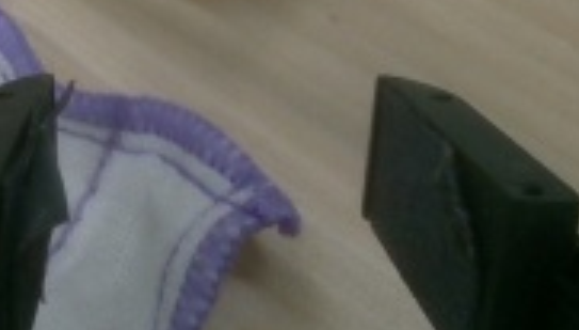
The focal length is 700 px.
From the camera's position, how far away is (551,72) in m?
0.166

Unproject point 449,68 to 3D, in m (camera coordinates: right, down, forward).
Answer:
(0.034, -0.022, 0.161)

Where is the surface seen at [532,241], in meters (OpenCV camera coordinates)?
(0.024, 0.007, 0.077)

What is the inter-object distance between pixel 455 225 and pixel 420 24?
0.290 feet

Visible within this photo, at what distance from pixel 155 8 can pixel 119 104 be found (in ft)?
0.084

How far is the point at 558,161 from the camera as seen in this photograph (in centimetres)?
16.0

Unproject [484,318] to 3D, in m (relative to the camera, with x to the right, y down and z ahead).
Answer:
(0.020, 0.016, 0.081)

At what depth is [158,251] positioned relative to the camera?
0.135m

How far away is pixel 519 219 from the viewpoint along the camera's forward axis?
0.076 metres

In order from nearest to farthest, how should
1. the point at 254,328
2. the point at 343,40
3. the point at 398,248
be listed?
the point at 398,248 < the point at 254,328 < the point at 343,40

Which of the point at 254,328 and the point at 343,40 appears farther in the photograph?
the point at 343,40

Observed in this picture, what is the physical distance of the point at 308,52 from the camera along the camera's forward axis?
0.156m

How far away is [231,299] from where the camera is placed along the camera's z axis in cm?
13.7

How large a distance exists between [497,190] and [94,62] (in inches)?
3.76

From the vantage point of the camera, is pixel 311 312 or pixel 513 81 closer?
pixel 311 312

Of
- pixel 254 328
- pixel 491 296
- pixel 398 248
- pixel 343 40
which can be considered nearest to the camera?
pixel 491 296

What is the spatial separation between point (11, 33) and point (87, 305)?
0.060 m

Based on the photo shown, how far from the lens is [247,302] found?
13.8cm

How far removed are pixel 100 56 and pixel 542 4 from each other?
0.335 feet

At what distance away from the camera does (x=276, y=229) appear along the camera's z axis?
0.467 feet

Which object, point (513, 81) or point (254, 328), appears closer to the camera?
point (254, 328)

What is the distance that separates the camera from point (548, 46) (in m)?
0.168

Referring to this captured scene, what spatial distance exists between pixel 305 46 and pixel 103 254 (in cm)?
6.3
